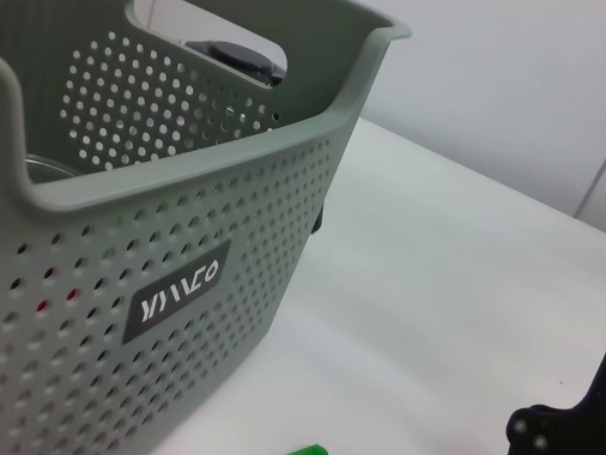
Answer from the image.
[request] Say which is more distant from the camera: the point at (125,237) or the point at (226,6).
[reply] The point at (226,6).
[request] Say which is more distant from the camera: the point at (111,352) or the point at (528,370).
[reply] The point at (528,370).
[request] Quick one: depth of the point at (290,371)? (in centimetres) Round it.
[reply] 41cm.
